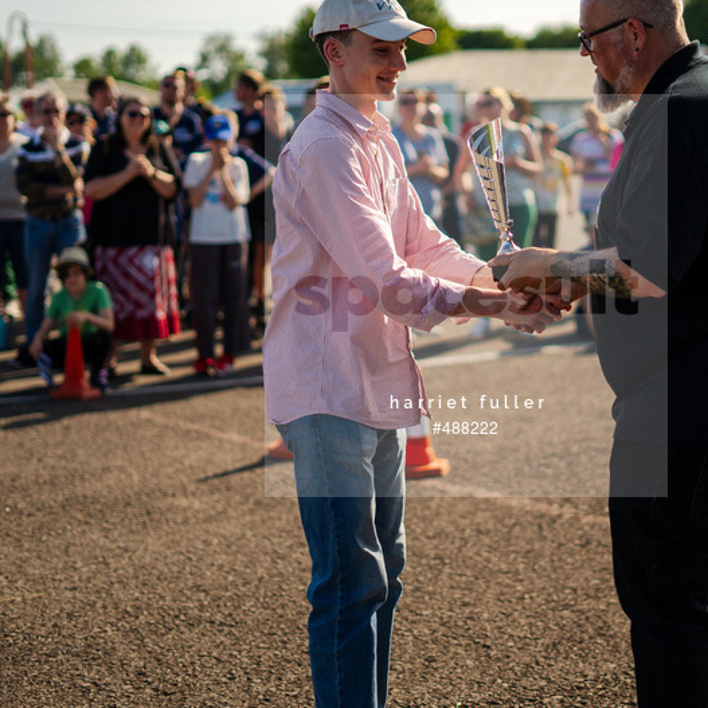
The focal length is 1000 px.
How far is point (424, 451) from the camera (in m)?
6.391
